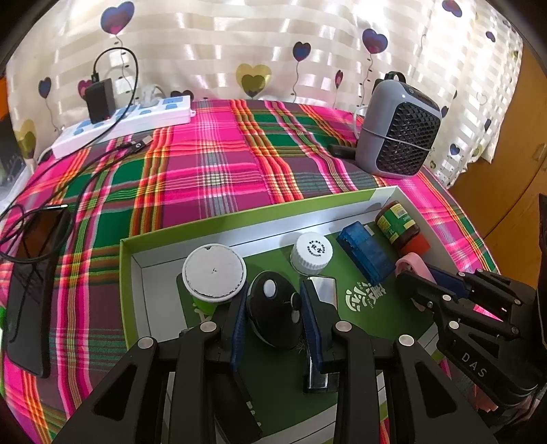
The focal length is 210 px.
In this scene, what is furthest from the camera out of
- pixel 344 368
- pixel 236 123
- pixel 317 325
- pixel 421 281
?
pixel 236 123

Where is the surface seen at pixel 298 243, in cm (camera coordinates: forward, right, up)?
(14.1, 1.7, -0.8)

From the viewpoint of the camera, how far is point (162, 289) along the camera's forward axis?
123 mm

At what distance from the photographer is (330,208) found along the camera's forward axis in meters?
0.165

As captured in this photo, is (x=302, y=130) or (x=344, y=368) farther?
(x=302, y=130)

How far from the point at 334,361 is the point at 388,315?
0.103m

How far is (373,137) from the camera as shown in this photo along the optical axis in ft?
0.684

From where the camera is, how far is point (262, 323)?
3.86 inches

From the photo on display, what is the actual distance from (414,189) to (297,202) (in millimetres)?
239

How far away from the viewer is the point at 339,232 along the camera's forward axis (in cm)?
17.9

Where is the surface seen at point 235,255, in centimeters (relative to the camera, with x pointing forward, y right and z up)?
(11.3, -2.0, -1.3)

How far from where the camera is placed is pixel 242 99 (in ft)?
1.164

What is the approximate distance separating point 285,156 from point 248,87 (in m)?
0.225

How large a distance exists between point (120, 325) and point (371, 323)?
0.573 feet

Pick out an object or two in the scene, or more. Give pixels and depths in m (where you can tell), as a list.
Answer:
- white round lid (214,271): 0.105 m
- black oval fob (274,317): 0.102 m
- white power strip (123,124): 0.221 m
- shallow green-rimmed box (239,222): 0.134 m
- dark phone (31,290)

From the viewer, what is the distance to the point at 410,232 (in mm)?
156

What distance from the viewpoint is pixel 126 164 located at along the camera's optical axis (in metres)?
0.193

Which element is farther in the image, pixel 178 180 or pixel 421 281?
pixel 178 180
